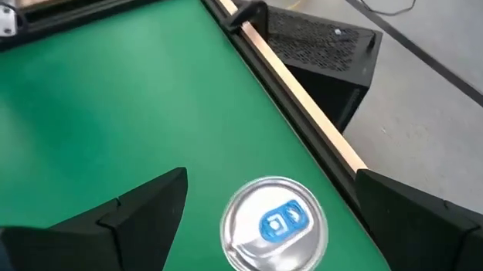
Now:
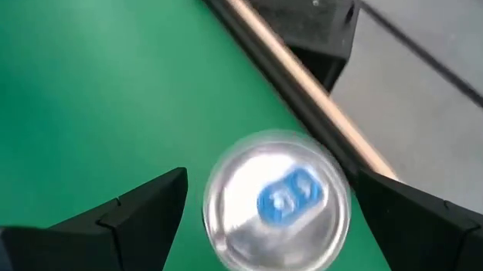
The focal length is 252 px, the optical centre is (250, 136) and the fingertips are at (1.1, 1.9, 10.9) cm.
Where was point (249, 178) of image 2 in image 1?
[255, 205]
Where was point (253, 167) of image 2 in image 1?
[258, 197]
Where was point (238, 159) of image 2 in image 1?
[248, 189]
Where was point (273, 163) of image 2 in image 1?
[272, 194]
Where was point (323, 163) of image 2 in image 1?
[311, 196]
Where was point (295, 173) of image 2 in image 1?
[288, 203]
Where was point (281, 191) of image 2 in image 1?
[277, 216]
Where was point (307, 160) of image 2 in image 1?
[299, 194]
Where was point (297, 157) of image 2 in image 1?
[292, 191]
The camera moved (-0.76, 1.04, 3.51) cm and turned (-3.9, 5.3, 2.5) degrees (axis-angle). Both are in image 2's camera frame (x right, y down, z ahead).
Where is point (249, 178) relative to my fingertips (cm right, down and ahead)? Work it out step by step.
In image 1: (255, 205)
Lens distortion: small, but there's too little parallax to triangulate reliably
Estimated depth ≈ 9.0 cm
Right of the camera = (x − centre x) × depth / focal length = (249 − 250) × 9.0 / 252 = 0.0 cm
Down from the camera = (y − centre y) × depth / focal length = (178 − 136) × 9.0 / 252 = 1.5 cm
Offset = (right, down, depth) − fingertips = (0.0, 1.5, 9.0) − (1.1, 1.9, 10.9) = (-1.1, -0.4, -1.9) cm
If I closed now, would that point be between the fingertips? yes
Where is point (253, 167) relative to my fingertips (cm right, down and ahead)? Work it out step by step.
In image 1: (258, 197)
Lens distortion: small
Without the rotation = (258, 197) rotated by (3.9, -5.3, -2.5) degrees = (237, 179)
Disparity in x = 237 − 253 = -16 px
Pixels from centre = 237 − 250 = -13 px
Depth = (focal length × move right − pixels from centre × move ahead) / disparity = (252 × (-0.76) − (-13) × 3.51) / (-16) = (-191.52 − (-45.63)) / (-16) = -145.89 / (-16) = 9.1 cm
Right of the camera = (x − centre x) × depth / focal length = (253 − 250) × 9.1 / 252 = 0.1 cm
Down from the camera = (y − centre y) × depth / focal length = (167 − 136) × 9.1 / 252 = 1.1 cm
Offset = (right, down, depth) − fingertips = (0.1, 1.1, 9.1) − (1.1, 1.9, 10.9) = (-1.0, -0.8, -1.8) cm
If I closed now, would that point be between the fingertips? maybe
